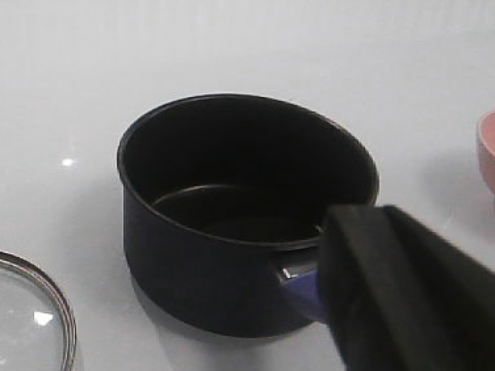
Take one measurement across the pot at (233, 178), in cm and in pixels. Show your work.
True span: about 17.0 cm
Opposite edges: (178, 317), (280, 101)
Span in the image = sqrt((280 - 178)^2 + (317 - 101)^2) = 239 px
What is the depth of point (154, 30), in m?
0.812
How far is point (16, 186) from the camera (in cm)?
53.2
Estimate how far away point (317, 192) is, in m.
0.473
